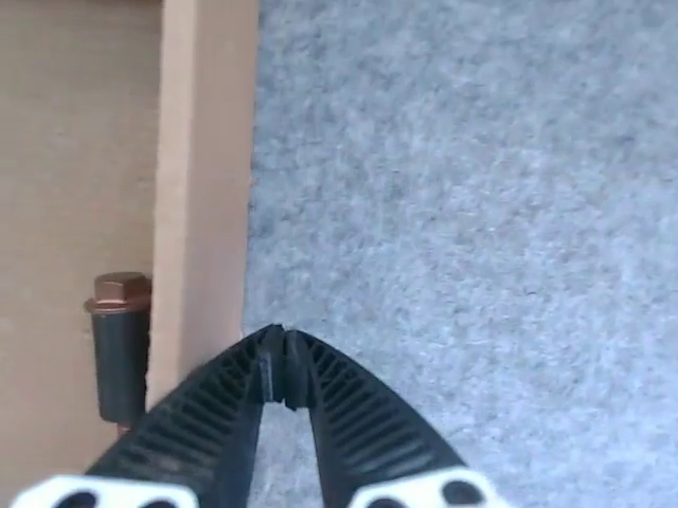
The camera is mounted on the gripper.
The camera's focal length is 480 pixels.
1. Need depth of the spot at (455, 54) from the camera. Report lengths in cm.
14.9
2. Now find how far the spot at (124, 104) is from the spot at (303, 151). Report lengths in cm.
5.8
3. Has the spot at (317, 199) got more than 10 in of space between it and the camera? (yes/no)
No
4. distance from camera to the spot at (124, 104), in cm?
15.2
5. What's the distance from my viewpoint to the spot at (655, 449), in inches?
6.4
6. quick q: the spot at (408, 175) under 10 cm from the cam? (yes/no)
No
